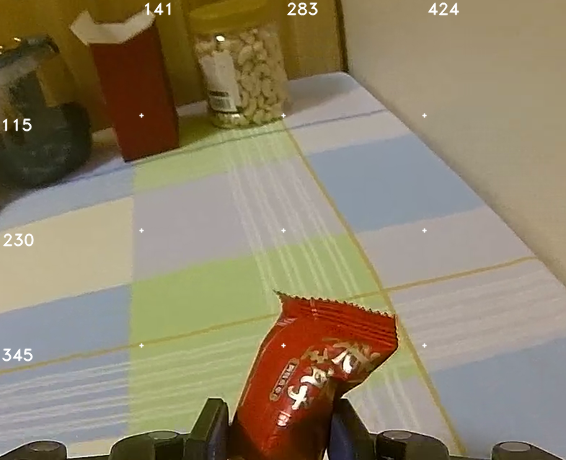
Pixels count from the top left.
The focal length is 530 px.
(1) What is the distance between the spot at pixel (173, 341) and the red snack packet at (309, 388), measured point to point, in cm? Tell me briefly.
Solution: I'd say 24.1 centimetres.
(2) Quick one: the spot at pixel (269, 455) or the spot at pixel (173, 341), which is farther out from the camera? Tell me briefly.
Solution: The spot at pixel (173, 341) sits farther back.
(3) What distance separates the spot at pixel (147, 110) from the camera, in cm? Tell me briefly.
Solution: I'd say 56.2 centimetres.
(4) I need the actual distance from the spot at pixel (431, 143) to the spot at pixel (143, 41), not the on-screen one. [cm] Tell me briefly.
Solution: Estimated: 30.8 centimetres.
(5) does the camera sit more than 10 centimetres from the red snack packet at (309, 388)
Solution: Yep.
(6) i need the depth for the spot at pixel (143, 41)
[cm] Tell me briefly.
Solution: 52.1 centimetres or so.
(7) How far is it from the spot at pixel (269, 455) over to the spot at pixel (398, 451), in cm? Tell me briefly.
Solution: Around 3.7 centimetres, point to point.
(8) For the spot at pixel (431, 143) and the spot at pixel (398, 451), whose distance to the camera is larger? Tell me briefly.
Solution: The spot at pixel (431, 143) is deeper.
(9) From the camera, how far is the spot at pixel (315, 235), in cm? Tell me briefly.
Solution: Estimated at 42.1 centimetres.
